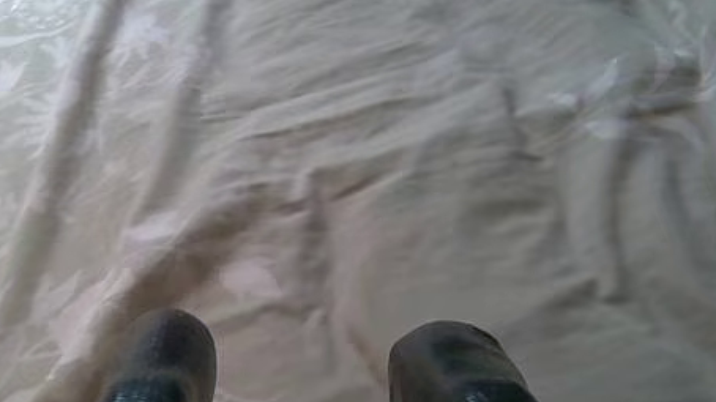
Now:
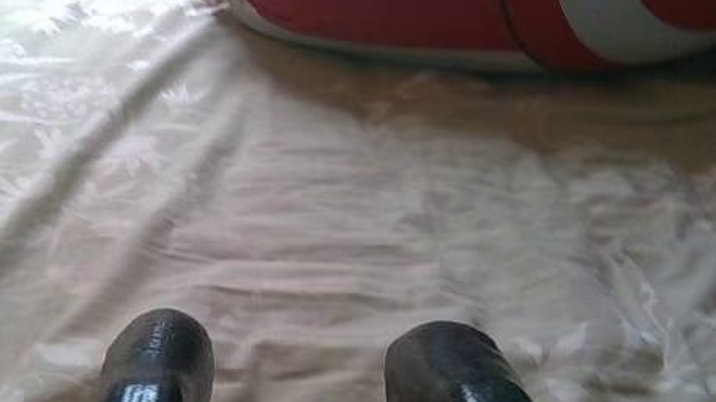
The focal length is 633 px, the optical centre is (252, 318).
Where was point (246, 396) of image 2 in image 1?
[314, 221]
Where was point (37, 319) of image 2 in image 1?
[114, 211]
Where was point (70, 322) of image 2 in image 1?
[143, 204]
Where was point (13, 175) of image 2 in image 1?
[40, 94]
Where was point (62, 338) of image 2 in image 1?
[143, 218]
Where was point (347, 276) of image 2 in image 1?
[374, 87]
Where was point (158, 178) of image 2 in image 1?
[170, 53]
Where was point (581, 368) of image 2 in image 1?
[617, 103]
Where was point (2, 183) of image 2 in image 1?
[33, 104]
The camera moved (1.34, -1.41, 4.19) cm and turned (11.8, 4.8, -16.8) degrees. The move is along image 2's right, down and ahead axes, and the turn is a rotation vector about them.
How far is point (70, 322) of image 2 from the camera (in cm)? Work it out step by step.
Same point in image 1: (143, 204)
Lens distortion: small
Without the rotation = (143, 204) rotated by (-11.8, -4.8, 16.8) degrees = (110, 299)
Shift in x = 110 - 70 = 40 px
Pixels from centre = 110 - 252 = -142 px
Depth = (focal length * move right - pixels from centre * move ahead) / shift = (633 * 1.34 - (-142) * 4.19) / 40 = (848.22 - (-594.98)) / 40 = 1443.2 / 40 = 36.1 cm
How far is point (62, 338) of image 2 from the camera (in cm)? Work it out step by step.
Same point in image 1: (143, 218)
Lens distortion: small
Without the rotation = (143, 218) rotated by (-11.8, -4.8, 16.8) degrees = (105, 312)
Shift in x = 105 - 62 = 43 px
Pixels from centre = 105 - 252 = -147 px
Depth = (focal length * move right - pixels from centre * move ahead) / shift = (633 * 1.34 - (-147) * 4.19) / 43 = (848.22 - (-615.93)) / 43 = 1464.15 / 43 = 34.1 cm
